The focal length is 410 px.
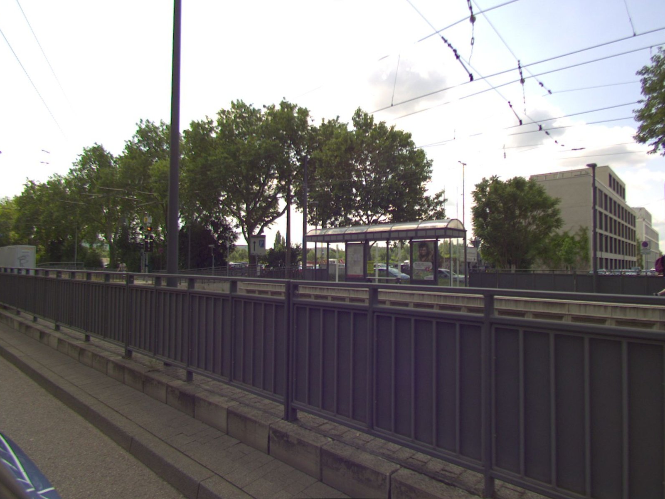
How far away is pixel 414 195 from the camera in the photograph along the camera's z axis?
1209 inches

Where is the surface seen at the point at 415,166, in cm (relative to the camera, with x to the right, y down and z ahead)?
(590, -573, 2920)

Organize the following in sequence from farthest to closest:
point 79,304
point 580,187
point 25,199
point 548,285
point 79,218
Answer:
point 25,199, point 79,218, point 580,187, point 548,285, point 79,304

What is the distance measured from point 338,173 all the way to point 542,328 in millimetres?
22167

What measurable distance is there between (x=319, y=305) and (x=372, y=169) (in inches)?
751

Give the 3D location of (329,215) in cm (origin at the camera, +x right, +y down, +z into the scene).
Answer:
(-24, -292, 3627)

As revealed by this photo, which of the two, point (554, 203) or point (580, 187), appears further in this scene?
point (580, 187)

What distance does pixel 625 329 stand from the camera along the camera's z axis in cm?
1033

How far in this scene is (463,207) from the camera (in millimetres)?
61566

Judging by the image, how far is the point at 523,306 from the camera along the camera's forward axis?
12.0 meters

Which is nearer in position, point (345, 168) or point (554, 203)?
point (345, 168)

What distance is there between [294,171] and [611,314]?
30017 millimetres

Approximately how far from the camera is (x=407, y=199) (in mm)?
28688

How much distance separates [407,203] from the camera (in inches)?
1252

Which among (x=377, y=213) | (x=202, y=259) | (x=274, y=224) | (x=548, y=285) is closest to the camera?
(x=548, y=285)

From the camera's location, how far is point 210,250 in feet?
158

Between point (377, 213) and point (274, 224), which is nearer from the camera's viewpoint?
point (377, 213)

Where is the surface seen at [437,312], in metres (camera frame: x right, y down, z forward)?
(3.51, 2.05, 13.80)

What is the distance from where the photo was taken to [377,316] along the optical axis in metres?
14.4

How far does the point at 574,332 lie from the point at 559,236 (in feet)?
187

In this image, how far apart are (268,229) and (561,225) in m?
29.9

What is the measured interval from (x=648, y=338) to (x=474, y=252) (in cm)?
1852

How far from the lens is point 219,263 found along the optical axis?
49.2 meters
